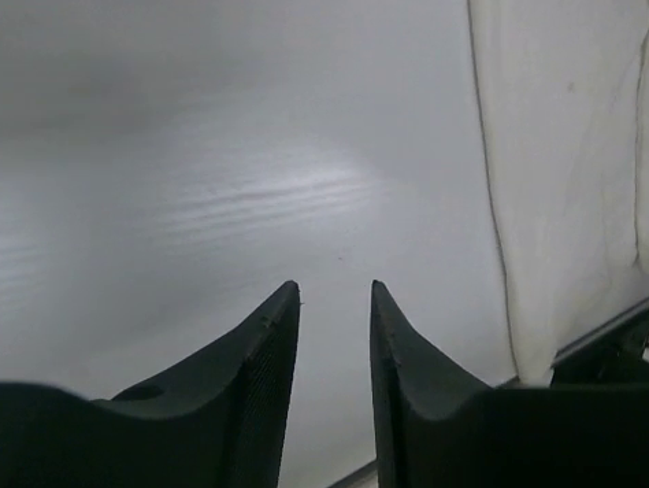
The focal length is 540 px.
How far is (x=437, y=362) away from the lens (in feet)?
0.299

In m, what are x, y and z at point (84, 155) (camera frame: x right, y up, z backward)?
(-0.080, 0.029, -0.181)

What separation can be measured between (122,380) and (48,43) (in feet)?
0.430

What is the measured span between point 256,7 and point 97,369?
5.94 inches

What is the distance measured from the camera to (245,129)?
0.211m

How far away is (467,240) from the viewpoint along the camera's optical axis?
0.326 m

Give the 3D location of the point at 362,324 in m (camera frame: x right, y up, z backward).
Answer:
(0.021, -0.044, -0.298)

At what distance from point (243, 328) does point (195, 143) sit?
0.111 metres

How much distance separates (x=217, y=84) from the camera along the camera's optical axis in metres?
0.197

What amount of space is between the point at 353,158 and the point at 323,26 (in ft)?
0.199

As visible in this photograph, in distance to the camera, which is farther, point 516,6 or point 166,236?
point 516,6

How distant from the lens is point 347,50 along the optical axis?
0.223m

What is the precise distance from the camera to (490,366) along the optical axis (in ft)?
1.338

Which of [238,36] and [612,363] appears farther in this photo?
[612,363]

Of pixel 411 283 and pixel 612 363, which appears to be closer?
pixel 411 283

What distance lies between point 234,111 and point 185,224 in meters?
0.048

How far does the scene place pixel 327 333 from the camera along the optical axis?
0.934 ft

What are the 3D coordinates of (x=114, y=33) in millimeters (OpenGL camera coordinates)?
(-67, 67, -172)

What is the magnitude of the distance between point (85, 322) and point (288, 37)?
132 millimetres

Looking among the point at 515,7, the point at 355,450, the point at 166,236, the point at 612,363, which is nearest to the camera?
the point at 166,236

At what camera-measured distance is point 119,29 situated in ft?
0.565

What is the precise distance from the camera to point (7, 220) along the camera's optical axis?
0.176 metres

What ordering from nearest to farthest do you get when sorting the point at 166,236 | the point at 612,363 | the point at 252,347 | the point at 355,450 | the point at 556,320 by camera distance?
1. the point at 252,347
2. the point at 166,236
3. the point at 355,450
4. the point at 556,320
5. the point at 612,363
